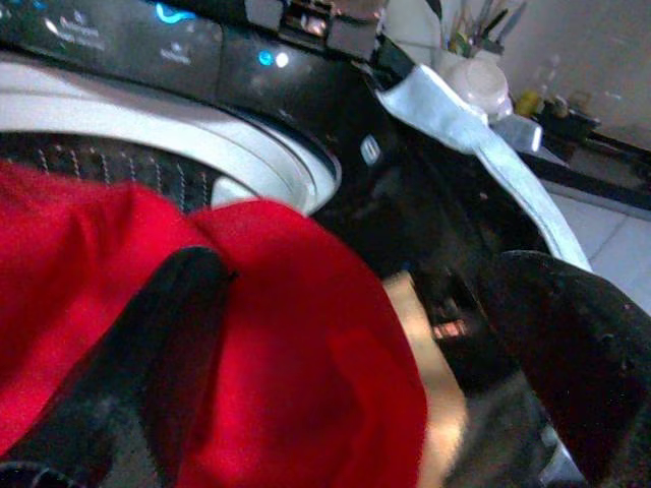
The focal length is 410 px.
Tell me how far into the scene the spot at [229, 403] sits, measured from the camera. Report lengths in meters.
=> 0.088
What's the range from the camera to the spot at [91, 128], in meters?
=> 0.473
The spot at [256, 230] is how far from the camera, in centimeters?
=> 11.7
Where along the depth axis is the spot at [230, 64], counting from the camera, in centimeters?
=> 40.8
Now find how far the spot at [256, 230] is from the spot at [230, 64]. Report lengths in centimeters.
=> 34.5
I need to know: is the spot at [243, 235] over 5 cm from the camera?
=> yes
